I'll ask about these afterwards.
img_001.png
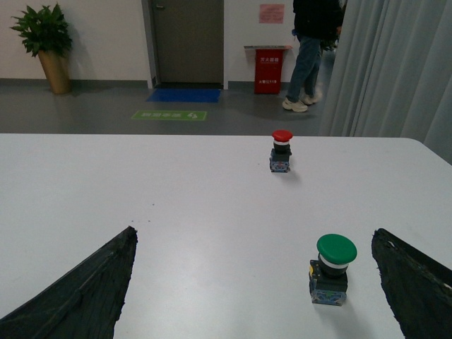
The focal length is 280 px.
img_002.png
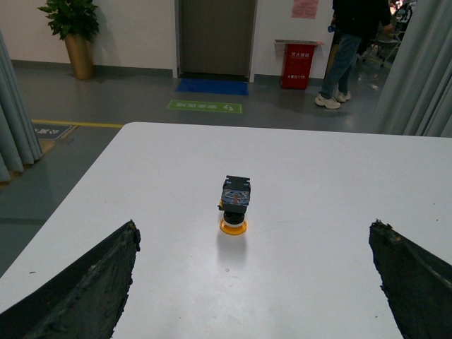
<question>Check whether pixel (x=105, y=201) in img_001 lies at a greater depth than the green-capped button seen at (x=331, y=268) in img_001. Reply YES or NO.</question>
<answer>YES.</answer>
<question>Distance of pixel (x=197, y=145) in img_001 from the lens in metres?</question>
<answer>0.639m.</answer>
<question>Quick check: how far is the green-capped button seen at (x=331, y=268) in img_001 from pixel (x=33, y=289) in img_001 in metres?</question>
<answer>Straight line: 0.329m.</answer>
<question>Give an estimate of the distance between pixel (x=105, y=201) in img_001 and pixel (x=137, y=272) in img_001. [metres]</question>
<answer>The distance is about 0.173m.</answer>
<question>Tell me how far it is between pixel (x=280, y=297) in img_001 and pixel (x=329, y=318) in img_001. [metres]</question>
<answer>Best guess: 0.053m.</answer>
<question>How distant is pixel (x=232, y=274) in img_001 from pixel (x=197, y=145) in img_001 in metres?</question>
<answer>Close to 0.361m.</answer>
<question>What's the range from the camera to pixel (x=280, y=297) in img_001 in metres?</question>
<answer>That's 0.309m.</answer>
